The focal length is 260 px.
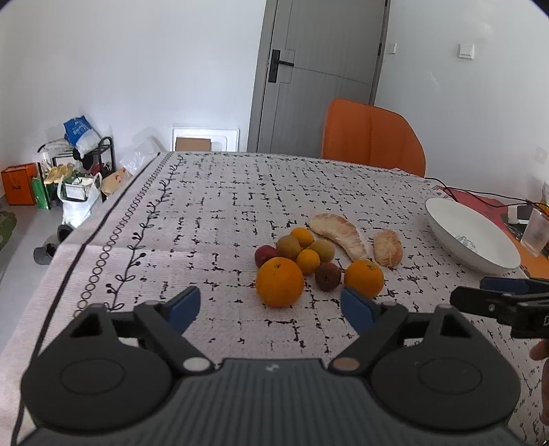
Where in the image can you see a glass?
(535, 232)

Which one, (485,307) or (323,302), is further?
(323,302)

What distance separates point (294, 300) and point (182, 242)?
0.446 feet

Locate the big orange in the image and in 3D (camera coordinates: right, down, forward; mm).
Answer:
(280,281), at (6, 42, 203)

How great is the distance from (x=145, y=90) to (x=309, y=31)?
1.185m

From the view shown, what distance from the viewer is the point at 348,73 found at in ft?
5.012

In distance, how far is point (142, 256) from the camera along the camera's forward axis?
0.237m

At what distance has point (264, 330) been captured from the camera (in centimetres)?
19.1

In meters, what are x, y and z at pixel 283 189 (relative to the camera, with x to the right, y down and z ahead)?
(0.018, -0.064, 0.411)

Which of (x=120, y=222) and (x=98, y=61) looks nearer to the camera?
(x=120, y=222)

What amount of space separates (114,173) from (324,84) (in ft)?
5.177

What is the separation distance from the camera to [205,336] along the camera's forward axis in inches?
6.93

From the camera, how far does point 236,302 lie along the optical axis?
0.212 m

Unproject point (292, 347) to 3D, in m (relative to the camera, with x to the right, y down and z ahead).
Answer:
(0.015, 0.090, 0.181)

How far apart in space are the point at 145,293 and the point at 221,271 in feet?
0.251

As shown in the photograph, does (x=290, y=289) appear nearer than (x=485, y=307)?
No

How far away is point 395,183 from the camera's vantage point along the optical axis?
0.526m

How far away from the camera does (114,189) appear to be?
1450 millimetres

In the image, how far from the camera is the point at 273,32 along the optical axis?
130.7cm

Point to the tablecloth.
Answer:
(212, 206)
